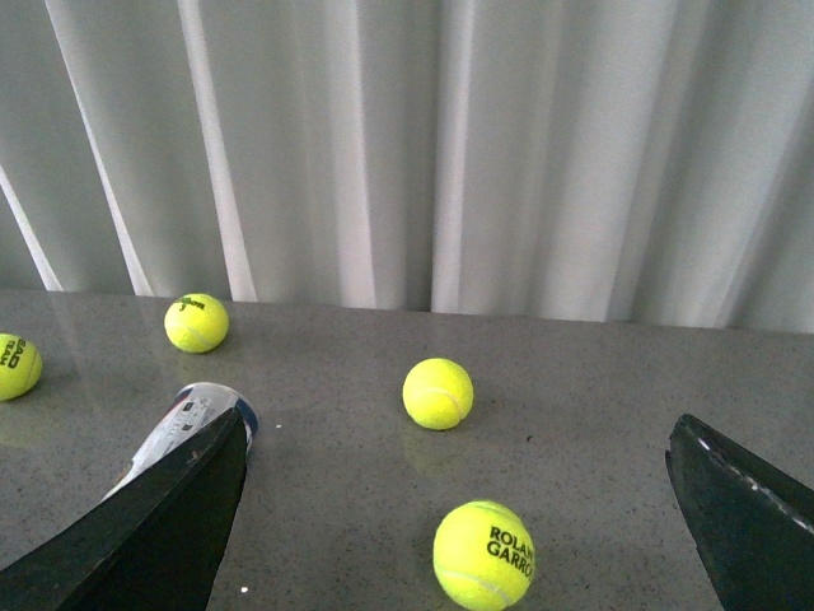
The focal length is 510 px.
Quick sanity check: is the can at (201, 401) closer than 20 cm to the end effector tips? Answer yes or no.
No.

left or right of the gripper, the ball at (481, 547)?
right

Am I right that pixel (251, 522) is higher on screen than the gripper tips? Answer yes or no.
No.

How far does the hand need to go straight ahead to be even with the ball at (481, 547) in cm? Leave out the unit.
12.6

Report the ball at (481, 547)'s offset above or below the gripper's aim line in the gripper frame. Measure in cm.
down by 21.9

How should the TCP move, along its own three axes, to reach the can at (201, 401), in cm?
left by 17.8; down by 20.1; forward by 24.5

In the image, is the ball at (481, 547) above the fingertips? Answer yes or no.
No.

